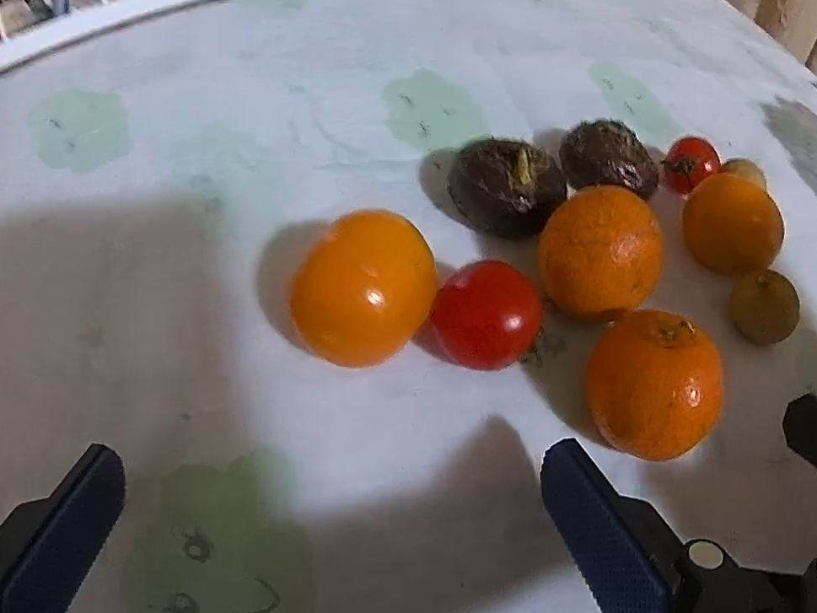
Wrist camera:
Is the small red tomato at pixel x=488, y=310 less broad than 10mm? True or false?
false
For a robot that picked up the small red tomato at pixel x=488, y=310, which way would it carry it to reach the small orange at pixel x=653, y=375, left or right in the frame?
right
